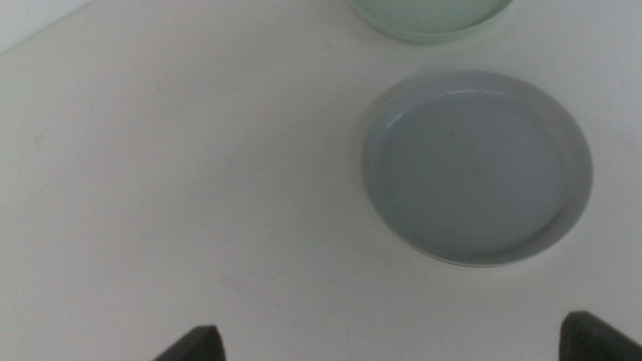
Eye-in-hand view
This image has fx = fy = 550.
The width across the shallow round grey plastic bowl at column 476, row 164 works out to 7.1 in.
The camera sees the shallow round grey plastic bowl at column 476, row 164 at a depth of 17.8 in.
